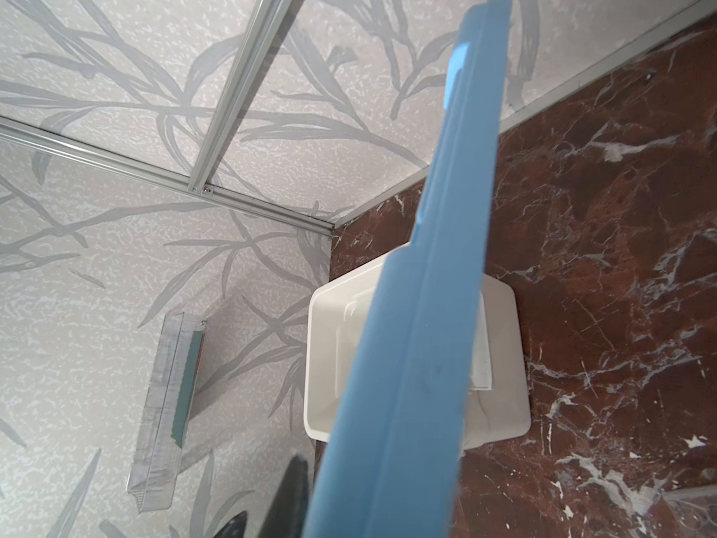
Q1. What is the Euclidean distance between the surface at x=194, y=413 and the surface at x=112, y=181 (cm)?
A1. Approximately 53.8 cm.

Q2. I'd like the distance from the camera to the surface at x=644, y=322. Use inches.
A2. Approximately 14.8 in.

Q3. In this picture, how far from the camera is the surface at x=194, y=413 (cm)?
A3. Approximately 75.9 cm.

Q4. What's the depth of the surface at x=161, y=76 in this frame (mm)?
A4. Approximately 532 mm.

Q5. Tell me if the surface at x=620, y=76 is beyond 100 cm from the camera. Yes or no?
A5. No.

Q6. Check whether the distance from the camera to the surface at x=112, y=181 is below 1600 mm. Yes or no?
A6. Yes.

